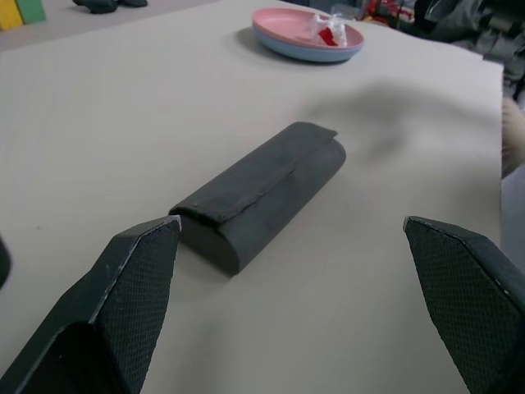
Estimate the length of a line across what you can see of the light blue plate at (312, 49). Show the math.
Physical span ~ 14.4 cm
Edge pixels: (260, 40), (352, 56)
Span in pixels = sqrt((352 - 260)**2 + (56 - 40)**2) = 93 px
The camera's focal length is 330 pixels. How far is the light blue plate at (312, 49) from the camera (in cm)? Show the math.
Depth = focal length * physical span / span in pixels = 330 * 14.4 / 93 = 51.1 cm
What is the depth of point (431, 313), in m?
0.086
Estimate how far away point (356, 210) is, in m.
0.260
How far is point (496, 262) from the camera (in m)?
0.066
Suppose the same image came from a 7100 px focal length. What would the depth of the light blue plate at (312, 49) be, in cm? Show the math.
Depth = focal length * physical span / span in pixels = 7100 * 14.4 / 93 = 1099.4 cm
